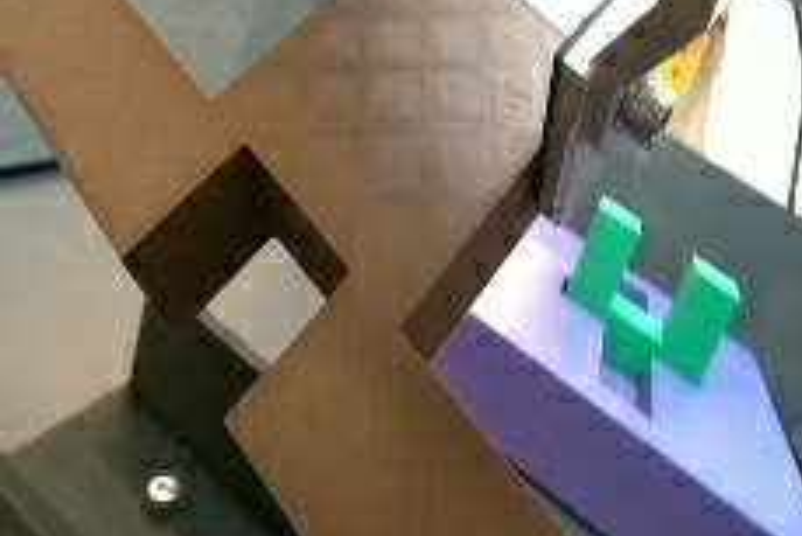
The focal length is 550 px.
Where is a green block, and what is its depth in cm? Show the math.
Pixel: (614, 232)
Endpoints: (584, 249), (626, 266)
Apparent size = sqrt((626 - 584)^2 + (266 - 249)^2) = 45 px
Actual size: about 3.0 cm
Distance = focal length * actual size / apparent size = 550 * 3.0 / 45 = 36.7 cm
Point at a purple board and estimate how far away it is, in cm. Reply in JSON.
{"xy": [705, 492], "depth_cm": 28.0}
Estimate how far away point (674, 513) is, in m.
0.287
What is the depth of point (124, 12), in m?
0.197
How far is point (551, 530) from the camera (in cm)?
12.8
